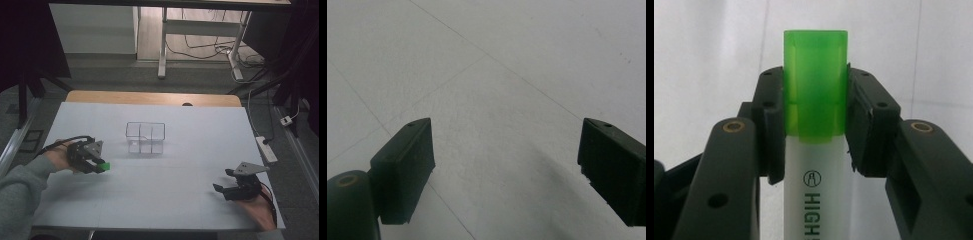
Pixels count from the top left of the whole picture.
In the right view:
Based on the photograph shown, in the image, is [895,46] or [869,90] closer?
[869,90]

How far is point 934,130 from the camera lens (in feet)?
0.27

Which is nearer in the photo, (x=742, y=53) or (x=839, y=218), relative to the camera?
(x=839, y=218)

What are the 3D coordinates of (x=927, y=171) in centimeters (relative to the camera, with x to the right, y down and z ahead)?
(2.8, 1.3, 6.4)

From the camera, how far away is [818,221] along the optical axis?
11.3cm

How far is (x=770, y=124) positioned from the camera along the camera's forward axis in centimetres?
8.1

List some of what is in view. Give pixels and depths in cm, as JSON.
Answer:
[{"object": "green-capped highlighter", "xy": [816, 149], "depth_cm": 10.6}]

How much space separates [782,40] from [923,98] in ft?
0.30

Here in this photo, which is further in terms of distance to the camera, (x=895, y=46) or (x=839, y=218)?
(x=895, y=46)

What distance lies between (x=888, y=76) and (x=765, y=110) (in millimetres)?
98

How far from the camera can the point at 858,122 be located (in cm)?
9.3

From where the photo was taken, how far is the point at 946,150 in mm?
72

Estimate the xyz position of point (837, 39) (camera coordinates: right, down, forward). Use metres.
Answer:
(0.009, -0.031, 0.098)

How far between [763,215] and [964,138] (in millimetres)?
128

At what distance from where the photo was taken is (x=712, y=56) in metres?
0.15

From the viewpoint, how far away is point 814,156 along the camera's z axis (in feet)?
0.35

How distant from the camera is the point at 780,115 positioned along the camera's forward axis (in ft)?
0.27
